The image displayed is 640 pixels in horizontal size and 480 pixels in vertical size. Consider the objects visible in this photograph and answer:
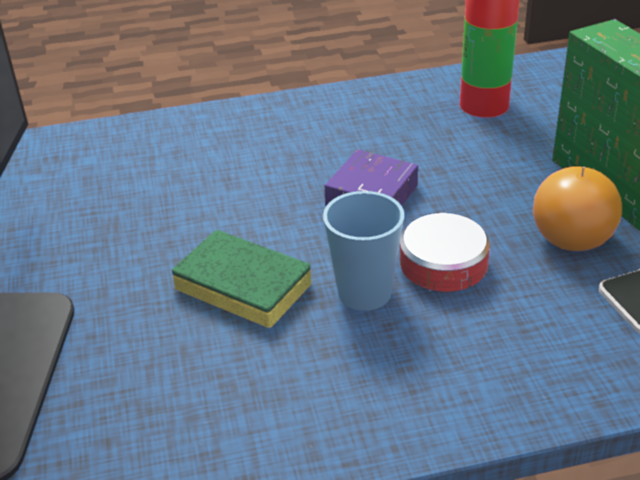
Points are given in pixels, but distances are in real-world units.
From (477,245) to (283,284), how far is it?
18.6cm

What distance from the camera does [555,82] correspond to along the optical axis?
1186mm

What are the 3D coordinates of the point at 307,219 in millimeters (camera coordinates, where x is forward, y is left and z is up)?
(983, 13, 21)

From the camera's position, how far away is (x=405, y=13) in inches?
133.18

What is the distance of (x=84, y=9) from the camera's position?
3520 mm

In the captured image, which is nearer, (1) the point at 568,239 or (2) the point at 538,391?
(2) the point at 538,391

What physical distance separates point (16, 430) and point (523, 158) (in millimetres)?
610

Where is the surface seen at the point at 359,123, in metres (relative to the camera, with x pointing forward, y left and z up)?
(1.128, -0.047, 0.140)

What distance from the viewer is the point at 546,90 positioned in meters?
1.172

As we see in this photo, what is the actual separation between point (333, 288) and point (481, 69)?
1.170ft

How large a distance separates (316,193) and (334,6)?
2.565m

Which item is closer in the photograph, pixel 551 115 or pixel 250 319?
pixel 250 319

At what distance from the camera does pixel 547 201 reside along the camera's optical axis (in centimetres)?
89.2

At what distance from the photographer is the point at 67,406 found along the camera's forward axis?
2.596 ft

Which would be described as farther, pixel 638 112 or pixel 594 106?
pixel 594 106

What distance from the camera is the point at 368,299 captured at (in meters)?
0.859

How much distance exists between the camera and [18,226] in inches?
39.10
